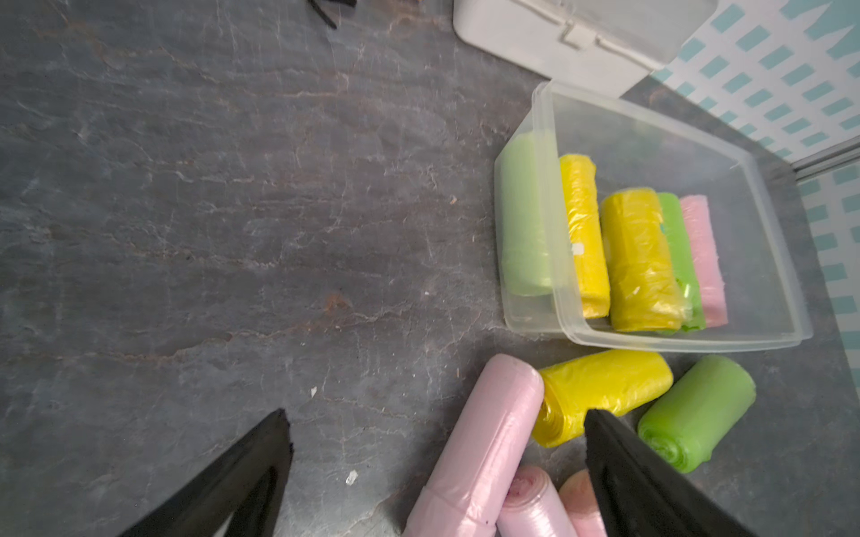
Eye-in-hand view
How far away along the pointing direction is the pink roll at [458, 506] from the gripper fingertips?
about 36 mm
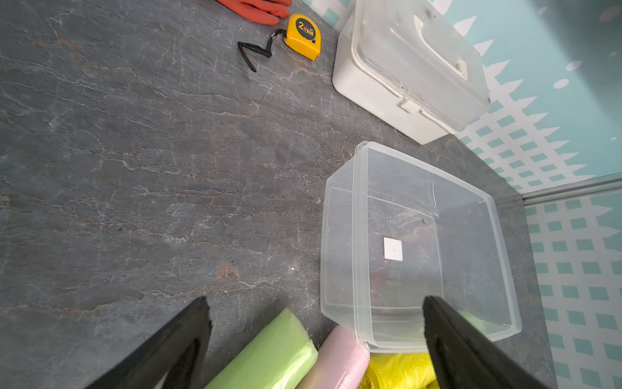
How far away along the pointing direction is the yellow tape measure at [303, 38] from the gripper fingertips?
about 339 mm
